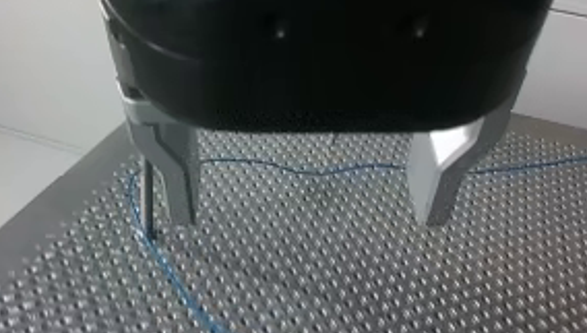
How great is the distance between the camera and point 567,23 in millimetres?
1289

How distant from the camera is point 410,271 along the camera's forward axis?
0.627 meters

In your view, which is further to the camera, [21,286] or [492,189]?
[492,189]

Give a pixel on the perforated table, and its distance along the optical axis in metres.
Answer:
(538,303), 0.613 metres

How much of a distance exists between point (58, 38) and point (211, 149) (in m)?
1.113

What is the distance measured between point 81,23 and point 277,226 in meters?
1.203

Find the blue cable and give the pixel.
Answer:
(199, 309)

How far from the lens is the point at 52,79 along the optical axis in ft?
5.792

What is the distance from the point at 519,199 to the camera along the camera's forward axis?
75.8cm

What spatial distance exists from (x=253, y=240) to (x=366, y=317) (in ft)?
0.458

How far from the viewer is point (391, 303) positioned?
58.8 cm

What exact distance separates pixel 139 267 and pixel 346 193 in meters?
0.258

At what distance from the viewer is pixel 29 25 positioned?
1692mm

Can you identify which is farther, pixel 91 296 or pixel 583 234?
pixel 583 234

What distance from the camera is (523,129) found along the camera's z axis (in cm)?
91.2

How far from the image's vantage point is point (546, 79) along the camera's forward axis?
1.356 metres

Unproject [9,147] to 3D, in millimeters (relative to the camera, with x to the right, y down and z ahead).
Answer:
(-855, -56, 1856)

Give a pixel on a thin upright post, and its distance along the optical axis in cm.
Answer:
(147,201), 59.4 cm

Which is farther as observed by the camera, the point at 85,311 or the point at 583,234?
the point at 583,234

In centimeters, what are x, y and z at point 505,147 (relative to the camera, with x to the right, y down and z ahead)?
(28.3, -2.5, 85.9)
